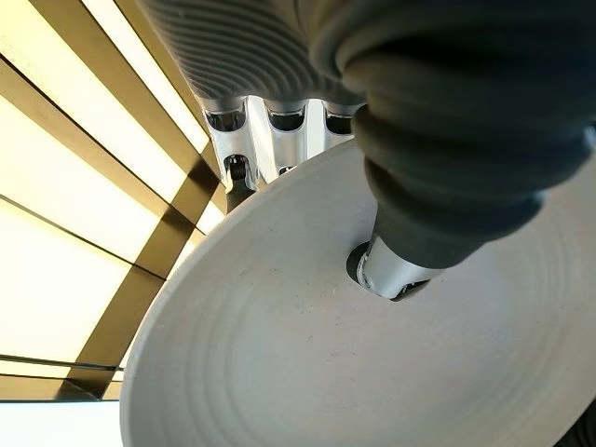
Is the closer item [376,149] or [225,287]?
[376,149]

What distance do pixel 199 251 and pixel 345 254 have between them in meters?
0.056

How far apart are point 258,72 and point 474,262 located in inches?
4.73

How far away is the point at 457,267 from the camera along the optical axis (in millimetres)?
135

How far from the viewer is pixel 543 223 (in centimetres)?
13.6

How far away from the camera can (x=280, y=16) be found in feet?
0.210

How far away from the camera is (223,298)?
11.0 cm

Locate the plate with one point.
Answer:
(326, 372)

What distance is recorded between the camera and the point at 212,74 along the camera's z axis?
90 mm

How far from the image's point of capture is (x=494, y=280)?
142mm

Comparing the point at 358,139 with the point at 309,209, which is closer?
the point at 358,139

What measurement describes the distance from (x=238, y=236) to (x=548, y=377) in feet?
0.653

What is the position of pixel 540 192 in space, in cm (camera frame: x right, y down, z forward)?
(5.3, -1.1, 6.5)

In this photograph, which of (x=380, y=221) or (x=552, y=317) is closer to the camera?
(x=380, y=221)

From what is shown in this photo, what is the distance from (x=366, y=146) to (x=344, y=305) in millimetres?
81

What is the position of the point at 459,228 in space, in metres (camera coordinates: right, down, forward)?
(0.035, -0.003, 0.067)

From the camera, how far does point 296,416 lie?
5.70 inches

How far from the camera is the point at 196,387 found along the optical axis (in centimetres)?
12.7
